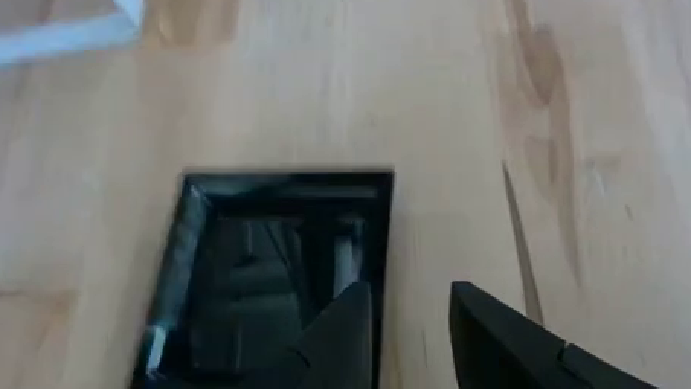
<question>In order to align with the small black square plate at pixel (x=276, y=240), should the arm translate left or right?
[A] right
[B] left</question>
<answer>[B]</answer>
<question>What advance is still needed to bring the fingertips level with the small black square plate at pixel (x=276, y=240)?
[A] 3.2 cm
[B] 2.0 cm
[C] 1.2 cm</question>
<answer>[A]</answer>
